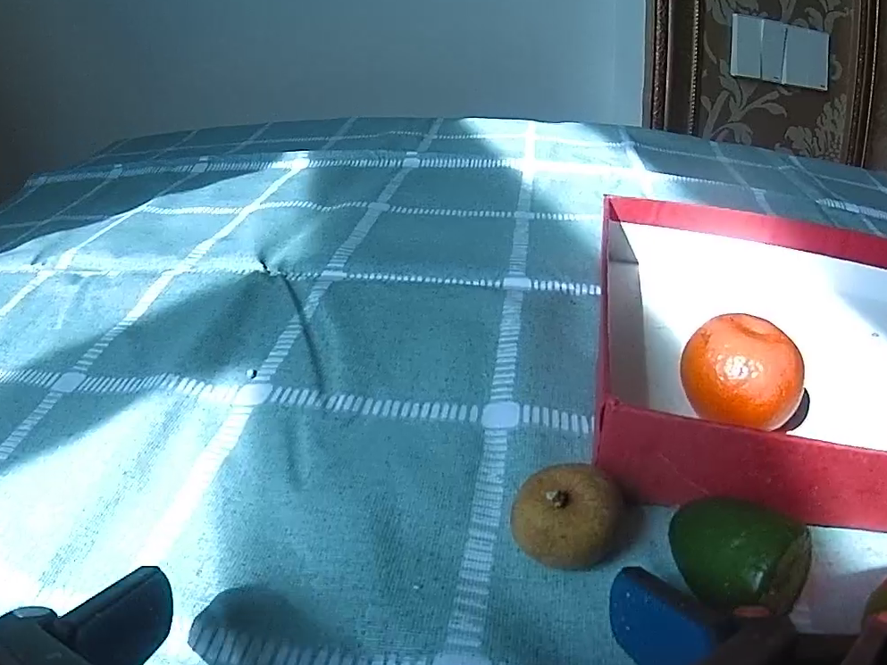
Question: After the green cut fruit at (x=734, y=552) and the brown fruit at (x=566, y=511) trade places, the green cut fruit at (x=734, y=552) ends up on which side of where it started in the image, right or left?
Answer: Left.

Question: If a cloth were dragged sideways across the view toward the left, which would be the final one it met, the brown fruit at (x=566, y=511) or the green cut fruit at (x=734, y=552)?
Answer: The brown fruit.

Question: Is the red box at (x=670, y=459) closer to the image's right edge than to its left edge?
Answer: Yes.

